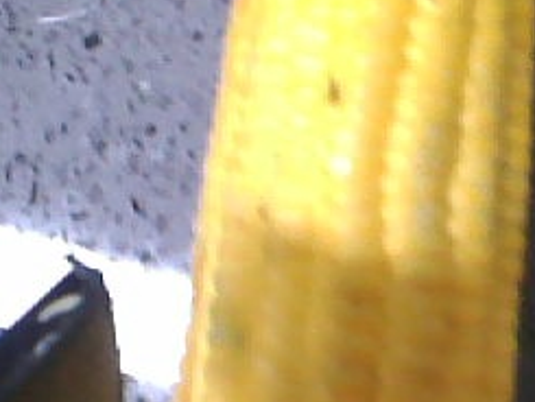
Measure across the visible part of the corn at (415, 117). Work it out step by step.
Physical span ~ 4.6 cm
Opposite edges: (217, 101), (532, 128)
Span in the image = sqrt((532 - 217)**2 + (128 - 101)**2) = 316 px
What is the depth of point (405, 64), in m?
0.142
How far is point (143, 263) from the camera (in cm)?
18.9
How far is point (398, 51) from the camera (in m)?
0.143
